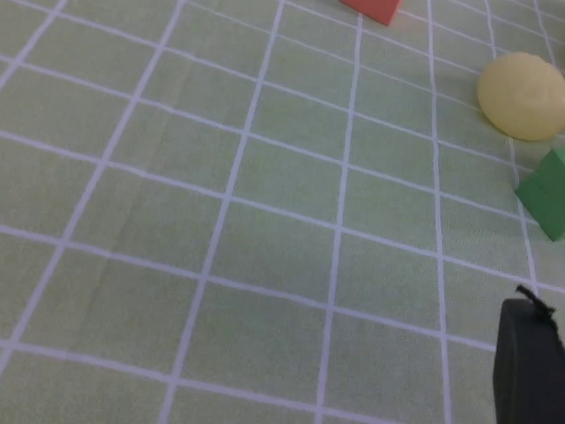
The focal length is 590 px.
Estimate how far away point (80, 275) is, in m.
0.198
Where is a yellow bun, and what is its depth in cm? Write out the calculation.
Pixel: (522, 86)
Edges: (502, 131), (547, 63)
Span in the image = √((547 − 502)² + (131 − 63)²) = 82 px
Physical span ≈ 4.6 cm
Depth = focal length × physical span / span in the image = 590 × 4.6 / 82 = 33.1 cm
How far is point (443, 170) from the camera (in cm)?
30.3
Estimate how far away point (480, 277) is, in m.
0.265
